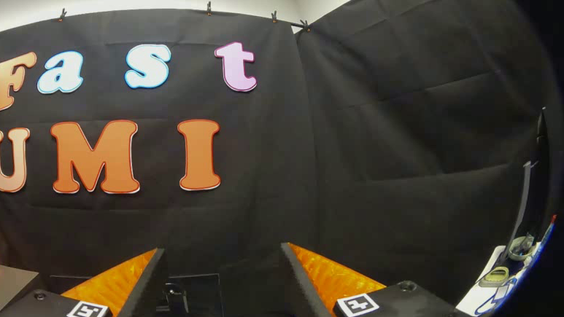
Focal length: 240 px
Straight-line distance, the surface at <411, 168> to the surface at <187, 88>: 107cm.
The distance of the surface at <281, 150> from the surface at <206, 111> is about 42cm.
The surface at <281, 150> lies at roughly 115cm from the camera.
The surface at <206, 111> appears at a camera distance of 98cm.
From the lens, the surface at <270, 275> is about 107cm away.
